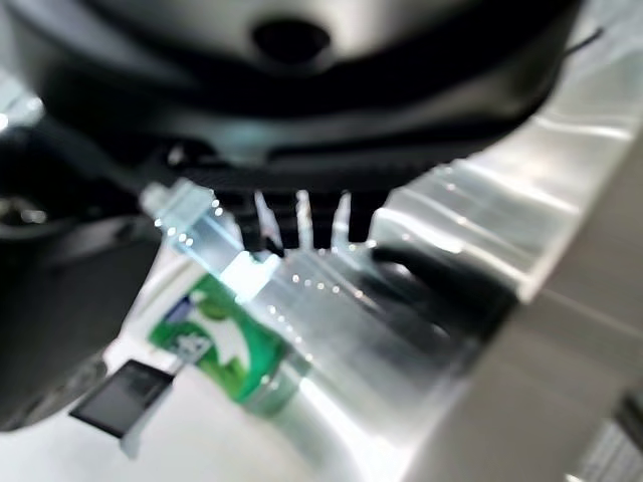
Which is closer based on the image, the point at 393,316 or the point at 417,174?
the point at 417,174

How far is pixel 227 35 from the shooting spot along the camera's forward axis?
0.139ft

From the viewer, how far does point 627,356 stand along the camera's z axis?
3.05 inches

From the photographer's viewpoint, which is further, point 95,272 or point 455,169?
point 455,169

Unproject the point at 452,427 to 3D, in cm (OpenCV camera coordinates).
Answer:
(5.3, 7.1, 12.2)

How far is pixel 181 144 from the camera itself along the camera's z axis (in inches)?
2.25

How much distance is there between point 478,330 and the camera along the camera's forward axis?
0.107 meters

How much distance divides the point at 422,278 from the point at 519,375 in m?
0.061

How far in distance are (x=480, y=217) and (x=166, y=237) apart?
179mm

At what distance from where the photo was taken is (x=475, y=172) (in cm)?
13.4

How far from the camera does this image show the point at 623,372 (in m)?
0.078

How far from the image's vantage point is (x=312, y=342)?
14.8cm

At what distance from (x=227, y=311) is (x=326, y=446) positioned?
7.6 centimetres

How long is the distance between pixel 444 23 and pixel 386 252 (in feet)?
0.363

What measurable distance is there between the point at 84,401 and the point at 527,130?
263 mm

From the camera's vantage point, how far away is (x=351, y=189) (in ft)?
0.242

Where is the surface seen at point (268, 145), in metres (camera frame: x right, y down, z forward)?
(-0.009, -0.019, 0.054)

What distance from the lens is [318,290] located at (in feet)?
0.507

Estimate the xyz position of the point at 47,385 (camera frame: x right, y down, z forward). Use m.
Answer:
(-0.064, 0.031, 0.070)

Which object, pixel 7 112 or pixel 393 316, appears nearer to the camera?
pixel 393 316

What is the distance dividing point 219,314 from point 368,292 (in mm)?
72

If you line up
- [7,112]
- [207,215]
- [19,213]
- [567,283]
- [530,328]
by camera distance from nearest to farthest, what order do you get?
[19,213]
[530,328]
[567,283]
[207,215]
[7,112]

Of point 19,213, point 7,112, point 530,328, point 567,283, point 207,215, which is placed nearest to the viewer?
point 19,213
